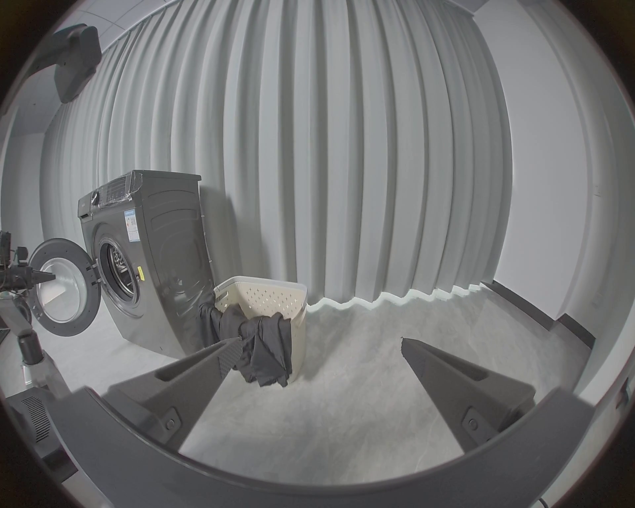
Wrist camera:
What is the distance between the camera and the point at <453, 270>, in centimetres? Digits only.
109.0
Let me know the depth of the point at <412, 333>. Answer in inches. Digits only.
33.3
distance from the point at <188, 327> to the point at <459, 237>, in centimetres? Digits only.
169.8
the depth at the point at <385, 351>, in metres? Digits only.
0.749
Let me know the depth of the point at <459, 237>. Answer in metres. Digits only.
1.004
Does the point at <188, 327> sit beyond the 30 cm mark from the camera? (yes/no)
Yes
